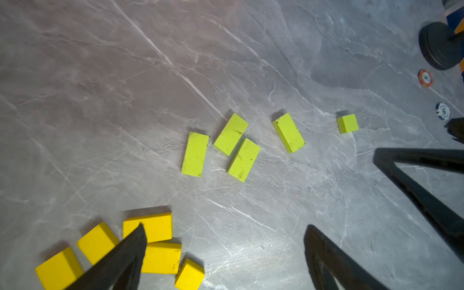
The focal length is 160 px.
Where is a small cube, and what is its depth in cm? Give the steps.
Pixel: (347, 124)
Edge pixels: (345, 115), (349, 132)
Size in pixels = √((349 - 345)² + (132 - 115)²) = 17 px
Real size ≈ 3.1 cm
Distance from the camera = focal length · real size / size in pixels = 160 · 3.1 / 17 = 29.2 cm
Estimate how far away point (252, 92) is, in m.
0.29
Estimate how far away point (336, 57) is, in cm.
33.9
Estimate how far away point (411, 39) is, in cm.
39.3
